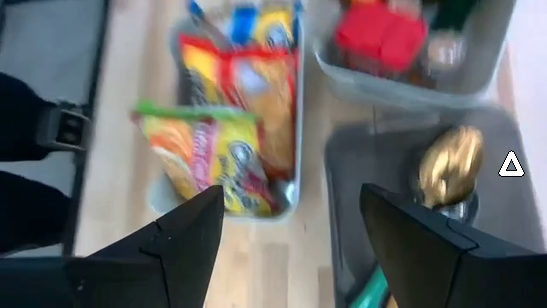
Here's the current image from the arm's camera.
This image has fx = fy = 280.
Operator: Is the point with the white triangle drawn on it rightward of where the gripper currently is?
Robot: Yes
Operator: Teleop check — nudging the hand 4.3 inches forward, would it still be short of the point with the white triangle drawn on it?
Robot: Yes
